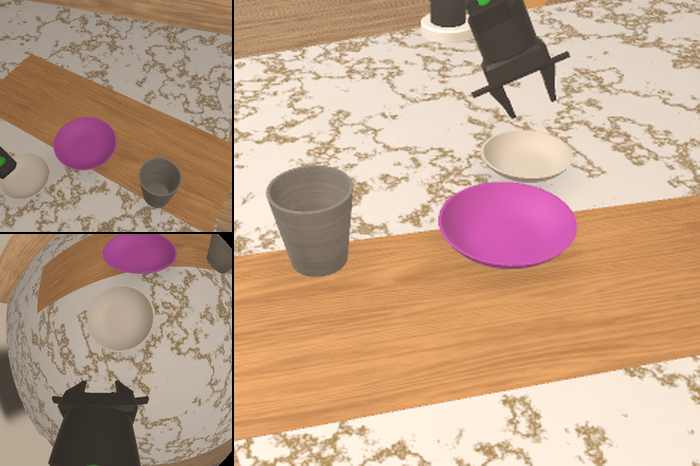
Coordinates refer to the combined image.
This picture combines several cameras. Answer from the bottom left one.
<question>displacement to the bowl at (139, 253), fingertip origin, gripper axes
In cm, please. Roughly is fine. Answer in JSON. Positive means left and down and forward.</question>
<answer>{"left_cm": -8, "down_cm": -25, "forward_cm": 4}</answer>
